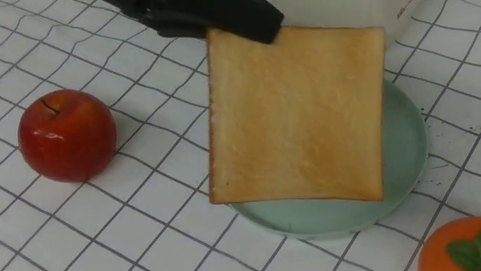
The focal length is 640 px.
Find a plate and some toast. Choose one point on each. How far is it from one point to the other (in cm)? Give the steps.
Plate: at (294, 218), depth ≈ 51.8 cm
Toast: at (294, 88), depth ≈ 42.6 cm
Offset across the image ≈ 10.0 cm
Depth offset = 51.8 - 42.6 = 9.2 cm
Distance = √(offset across the image² + depth offset²) = √(10.0² + 9.2²) = 13.6 cm
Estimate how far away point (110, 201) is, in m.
0.567
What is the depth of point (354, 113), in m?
0.429
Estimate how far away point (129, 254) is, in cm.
52.5
